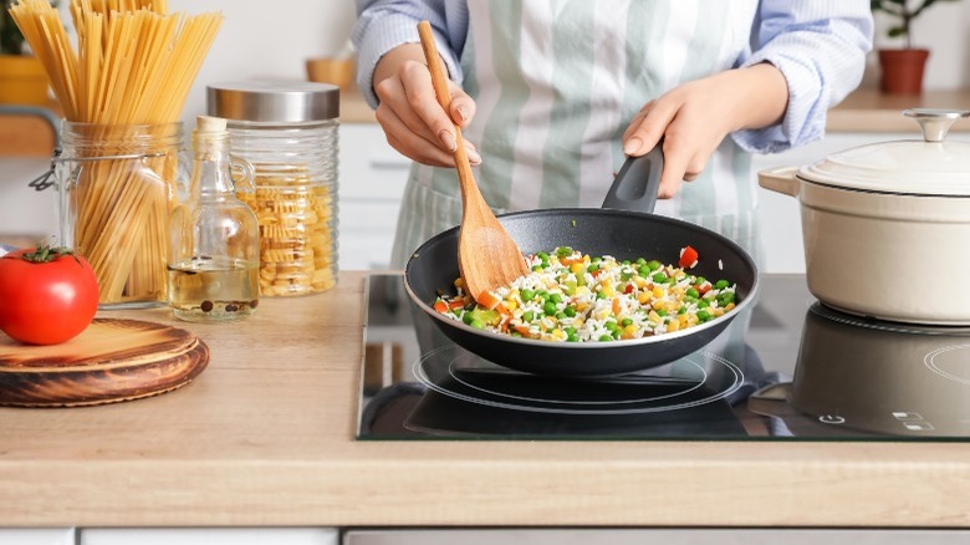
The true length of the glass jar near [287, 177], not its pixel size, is 0.6 feet.
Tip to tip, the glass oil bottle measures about 0.6 feet.
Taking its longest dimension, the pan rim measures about 0.9 feet.
